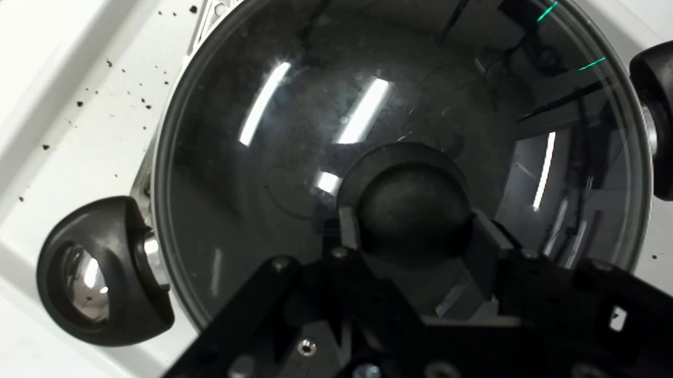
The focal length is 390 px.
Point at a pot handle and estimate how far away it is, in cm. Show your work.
Location: (125, 272)
Edge pixels: (75, 210), (123, 346)
Apparent span = √((123 − 75)² + (346 − 210)²) = 144 px
True span ≈ 7.8 cm
Depth = focal length × true span / apparent span = 390 × 7.8 / 144 = 21.1 cm
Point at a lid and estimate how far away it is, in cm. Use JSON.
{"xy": [247, 205], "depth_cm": 21.5}
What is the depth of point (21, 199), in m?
0.321
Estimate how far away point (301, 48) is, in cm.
20.8
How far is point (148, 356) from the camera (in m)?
0.330
